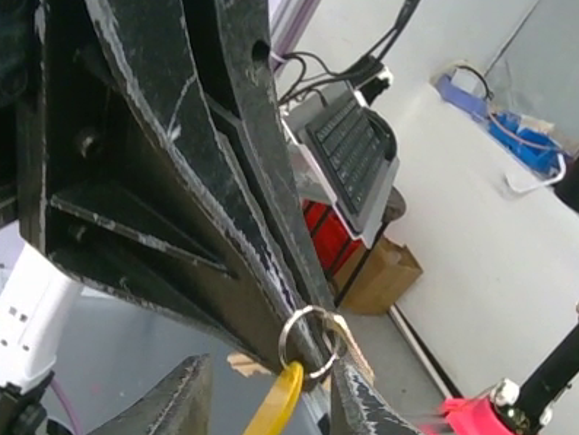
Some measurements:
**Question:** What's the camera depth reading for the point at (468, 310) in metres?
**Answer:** 2.81 metres

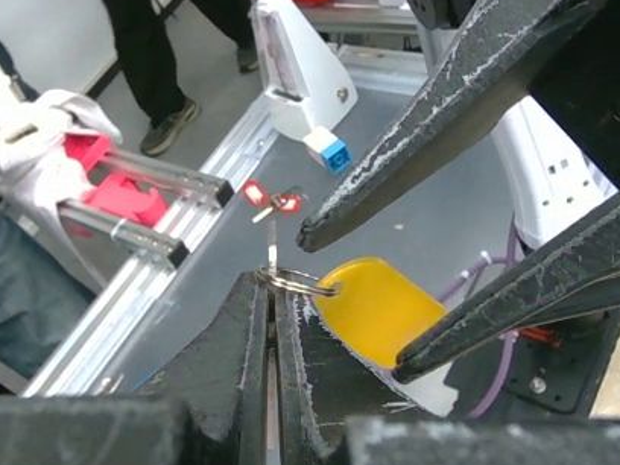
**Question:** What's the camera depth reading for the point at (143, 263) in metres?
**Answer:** 0.90 metres

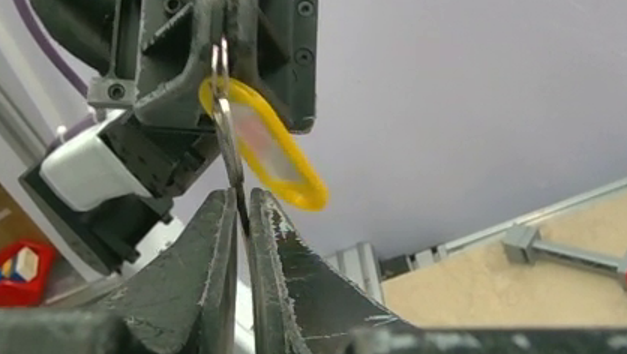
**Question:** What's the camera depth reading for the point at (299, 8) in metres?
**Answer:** 0.24 metres

